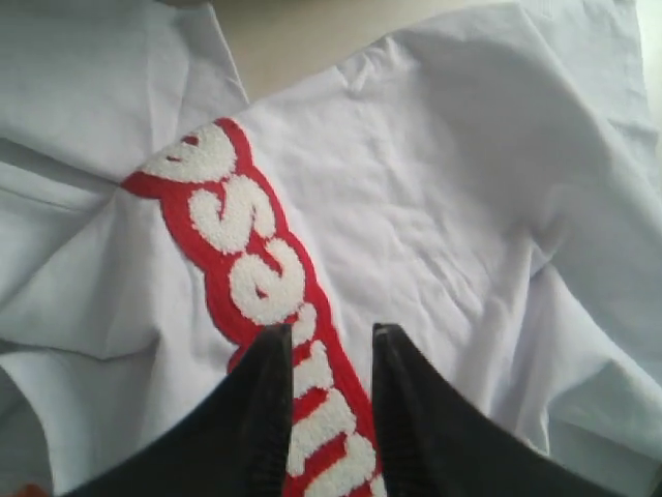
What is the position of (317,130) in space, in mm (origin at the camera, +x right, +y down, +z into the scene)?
(-7, -57, 309)

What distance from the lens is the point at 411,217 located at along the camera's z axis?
0.32m

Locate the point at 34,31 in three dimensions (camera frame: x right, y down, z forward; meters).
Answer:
(-0.156, -0.103, 0.273)

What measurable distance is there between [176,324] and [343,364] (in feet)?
0.33

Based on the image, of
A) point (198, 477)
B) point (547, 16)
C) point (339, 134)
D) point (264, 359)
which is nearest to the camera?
point (198, 477)

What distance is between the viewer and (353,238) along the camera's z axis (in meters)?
0.30

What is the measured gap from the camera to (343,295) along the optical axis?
0.29 m

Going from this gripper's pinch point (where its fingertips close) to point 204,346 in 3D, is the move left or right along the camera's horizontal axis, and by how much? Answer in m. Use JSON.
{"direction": "left", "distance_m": 0.056}

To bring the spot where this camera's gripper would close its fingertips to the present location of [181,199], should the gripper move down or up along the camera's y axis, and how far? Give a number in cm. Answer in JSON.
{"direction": "up", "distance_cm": 4.4}

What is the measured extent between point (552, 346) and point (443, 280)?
84 millimetres

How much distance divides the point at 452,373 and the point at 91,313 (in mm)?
197

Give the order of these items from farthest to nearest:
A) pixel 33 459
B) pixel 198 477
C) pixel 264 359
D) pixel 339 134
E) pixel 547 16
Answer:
pixel 547 16, pixel 339 134, pixel 33 459, pixel 264 359, pixel 198 477

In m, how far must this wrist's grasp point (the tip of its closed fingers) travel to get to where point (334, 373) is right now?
0.16

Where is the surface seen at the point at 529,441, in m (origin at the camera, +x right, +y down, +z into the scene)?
(0.112, 0.121, 0.288)

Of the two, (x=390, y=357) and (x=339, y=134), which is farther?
(x=339, y=134)

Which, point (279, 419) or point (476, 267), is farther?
point (476, 267)

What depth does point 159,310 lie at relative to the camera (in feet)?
0.69

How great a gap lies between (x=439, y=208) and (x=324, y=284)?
0.309ft

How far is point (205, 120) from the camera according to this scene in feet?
0.95

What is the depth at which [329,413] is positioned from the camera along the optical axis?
26.8cm

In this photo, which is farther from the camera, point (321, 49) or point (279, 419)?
point (321, 49)

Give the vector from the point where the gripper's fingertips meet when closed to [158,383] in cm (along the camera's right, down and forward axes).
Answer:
(-7.2, 3.4, 9.3)

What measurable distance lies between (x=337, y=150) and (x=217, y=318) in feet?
0.44

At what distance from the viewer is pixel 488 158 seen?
13.24 inches

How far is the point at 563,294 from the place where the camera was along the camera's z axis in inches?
13.41

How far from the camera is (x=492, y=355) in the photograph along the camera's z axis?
310 mm

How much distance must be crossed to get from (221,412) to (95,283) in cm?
17.6
